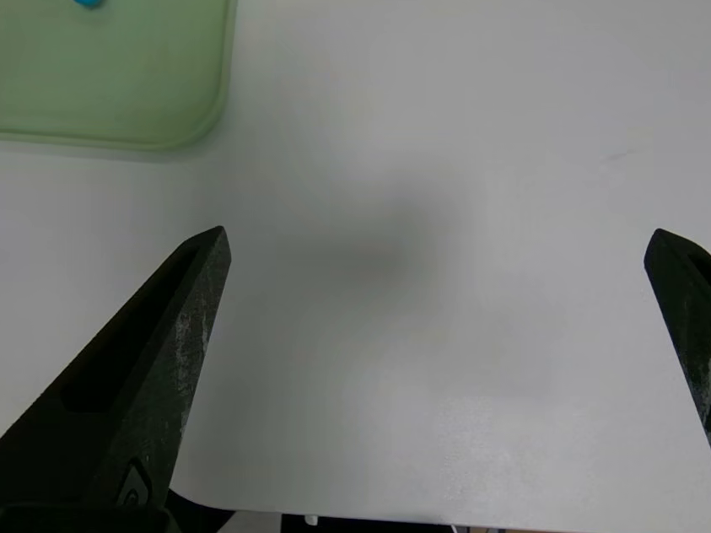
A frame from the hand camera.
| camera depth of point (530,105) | 274 mm |
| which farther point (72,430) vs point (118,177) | point (118,177) |
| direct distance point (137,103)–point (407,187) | 141 mm |
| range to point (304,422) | 267 mm |
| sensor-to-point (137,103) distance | 278 mm |
